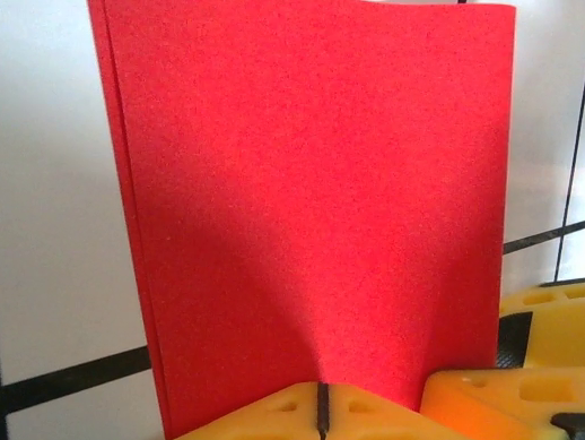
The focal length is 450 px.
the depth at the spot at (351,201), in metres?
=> It's roughly 0.091 m from the lens.
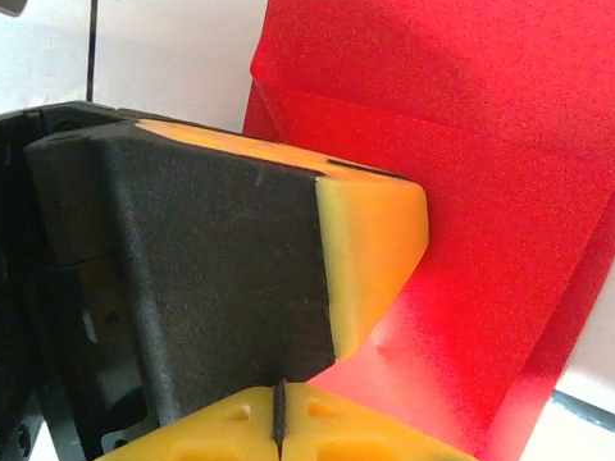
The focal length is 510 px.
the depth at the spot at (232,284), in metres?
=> It's roughly 0.083 m from the lens.
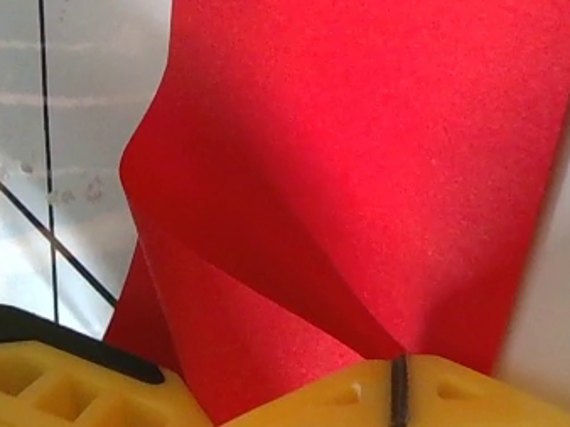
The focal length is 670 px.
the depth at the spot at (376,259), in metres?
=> It's roughly 0.106 m from the lens.
